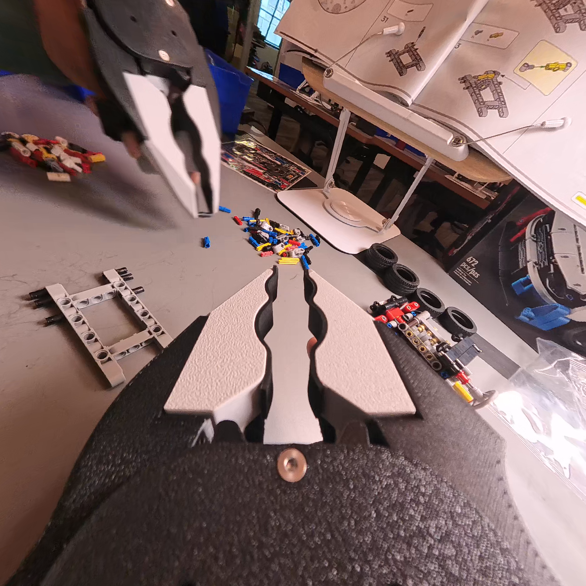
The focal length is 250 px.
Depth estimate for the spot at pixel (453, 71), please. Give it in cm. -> It's about 27.0 cm away.
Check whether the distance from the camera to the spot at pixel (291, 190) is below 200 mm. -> no
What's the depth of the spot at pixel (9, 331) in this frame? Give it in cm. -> I'd estimate 14.4 cm.
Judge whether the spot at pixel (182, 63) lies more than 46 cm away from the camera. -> no
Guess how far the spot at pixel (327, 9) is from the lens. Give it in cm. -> 32.9 cm, roughly.
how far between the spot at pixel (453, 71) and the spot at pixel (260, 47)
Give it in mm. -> About 6705 mm, straight-line.
